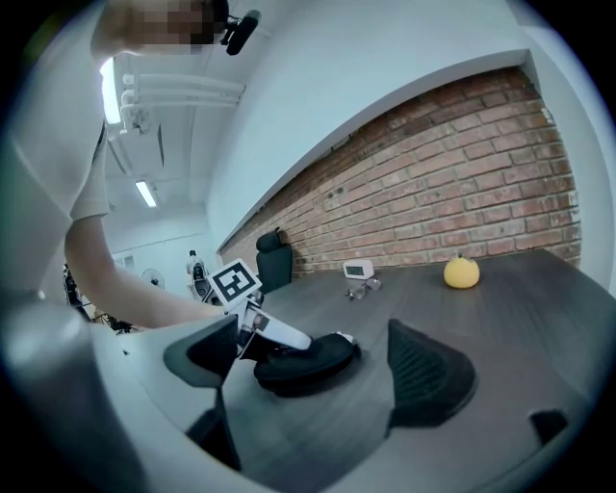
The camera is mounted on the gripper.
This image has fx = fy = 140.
- State how much farther from the camera the point at (x=191, y=191) is than the point at (x=327, y=182).
(A) 2299 mm
(B) 4210 mm
(C) 7712 mm
- A
- The point at (x=283, y=210) and the case at (x=308, y=361): distance?
(A) 1985 mm
(B) 1100 mm
(C) 3579 mm
- B
- Q: distance between the point at (x=191, y=191) and the point at (x=351, y=368)?
(A) 6926 mm
(B) 4689 mm
- B
- Please verify whether the lens is less than 150 mm from the point at (x=351, y=368).
(A) Yes
(B) No
- B
- Range to the point at (x=283, y=210)?
(A) 373 mm
(B) 655 mm
(C) 2020 mm
(D) 1150 mm
- D
- how far apart the point at (x=311, y=347) and the point at (x=273, y=239)
(A) 1487 mm
(B) 982 mm
- B
